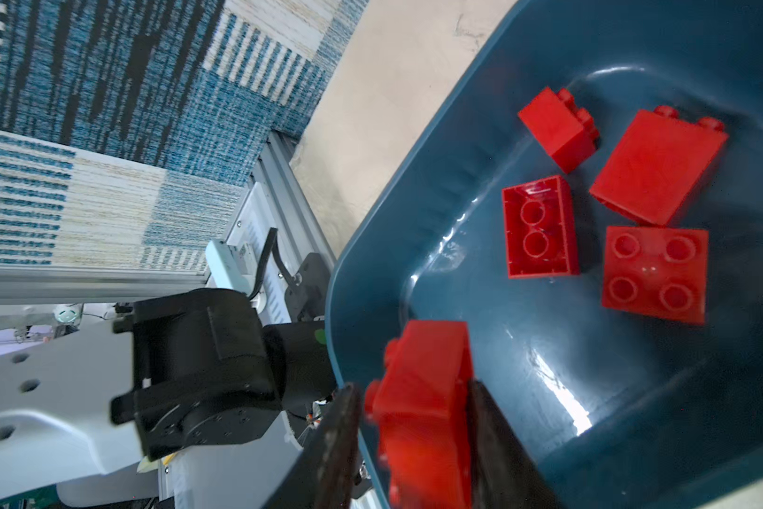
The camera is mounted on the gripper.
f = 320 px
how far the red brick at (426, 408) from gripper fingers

approximately 2.1 centimeters

